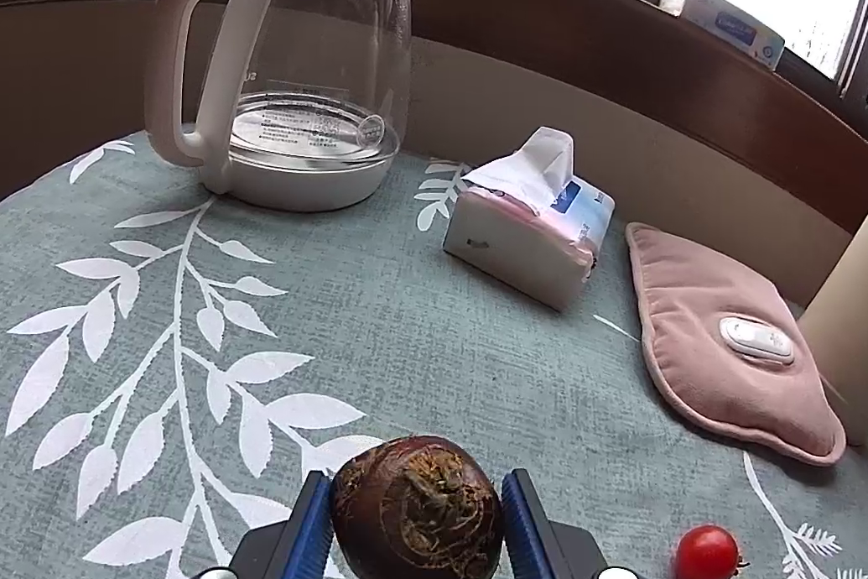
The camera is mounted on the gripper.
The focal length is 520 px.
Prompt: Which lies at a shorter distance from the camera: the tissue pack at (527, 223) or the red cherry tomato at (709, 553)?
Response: The red cherry tomato, by the look of it.

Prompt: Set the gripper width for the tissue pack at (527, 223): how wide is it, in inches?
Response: Approximately 3.8 inches.

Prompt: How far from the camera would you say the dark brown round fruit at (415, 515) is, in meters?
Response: It's about 0.105 meters away.

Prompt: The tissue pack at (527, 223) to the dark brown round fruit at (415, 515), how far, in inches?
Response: Best guess: 9.2 inches.

